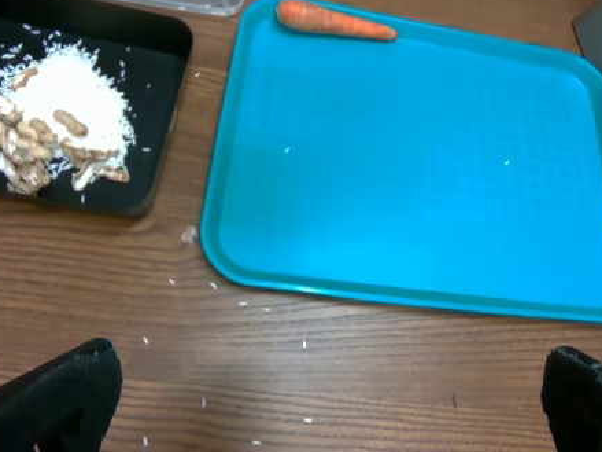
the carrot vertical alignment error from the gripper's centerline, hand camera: Up 45 mm
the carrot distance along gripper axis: 406 mm
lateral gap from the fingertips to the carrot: Left 25 mm
